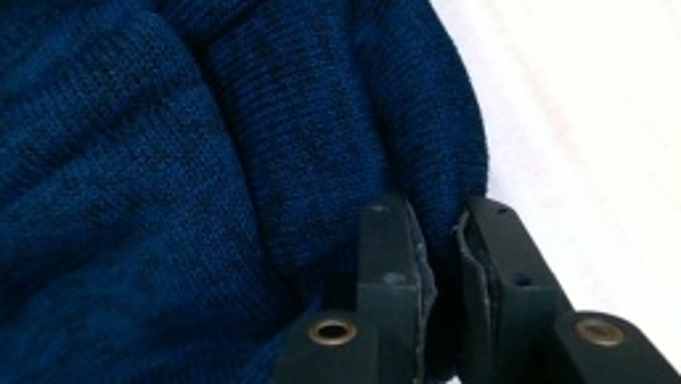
Give me the range from the camera to the cardigan seen at (88, 154).
Answer: 10.0 cm
how far away is the surface at (602, 194) from the camera in this shot
Answer: 20.1 cm
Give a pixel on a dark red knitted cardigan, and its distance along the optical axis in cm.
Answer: I'd need a view that shows the dark red knitted cardigan, and this one doesn't.
